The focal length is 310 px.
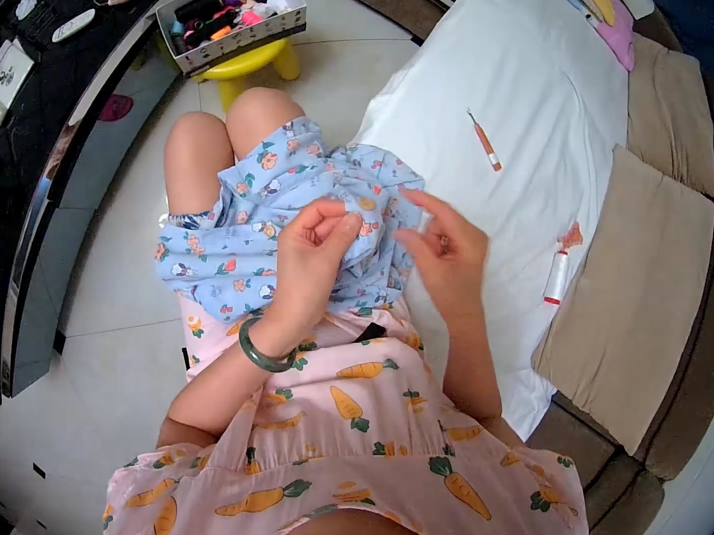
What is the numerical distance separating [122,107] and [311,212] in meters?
0.935

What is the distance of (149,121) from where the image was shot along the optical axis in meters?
0.666

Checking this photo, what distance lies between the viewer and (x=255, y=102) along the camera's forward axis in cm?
35.7

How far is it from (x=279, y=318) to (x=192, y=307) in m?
0.217

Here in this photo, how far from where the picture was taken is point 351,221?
28.4cm

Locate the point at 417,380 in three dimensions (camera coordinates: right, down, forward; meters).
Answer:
(0.072, 0.130, 0.339)

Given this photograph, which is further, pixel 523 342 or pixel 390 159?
pixel 523 342

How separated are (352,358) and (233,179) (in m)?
0.272

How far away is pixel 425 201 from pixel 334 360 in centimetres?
22.1

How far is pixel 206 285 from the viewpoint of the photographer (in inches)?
14.42

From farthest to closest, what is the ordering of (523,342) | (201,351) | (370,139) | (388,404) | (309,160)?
(523,342), (370,139), (201,351), (309,160), (388,404)

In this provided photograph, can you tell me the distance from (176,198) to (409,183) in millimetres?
345

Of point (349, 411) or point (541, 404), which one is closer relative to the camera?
point (349, 411)

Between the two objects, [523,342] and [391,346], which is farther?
[523,342]

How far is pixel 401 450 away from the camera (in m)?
0.244

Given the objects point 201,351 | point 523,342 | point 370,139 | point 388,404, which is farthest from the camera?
point 523,342

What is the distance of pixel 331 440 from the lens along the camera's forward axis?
269 millimetres

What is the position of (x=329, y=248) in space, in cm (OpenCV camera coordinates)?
(-2.4, -1.7, 27.6)

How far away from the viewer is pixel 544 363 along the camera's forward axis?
625 millimetres

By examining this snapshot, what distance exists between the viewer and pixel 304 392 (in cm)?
34.3

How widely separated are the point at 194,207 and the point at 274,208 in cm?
10.9

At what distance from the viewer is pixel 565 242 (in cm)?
60.1

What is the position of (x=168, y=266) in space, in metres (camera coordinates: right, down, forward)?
(-0.226, 0.000, 0.325)
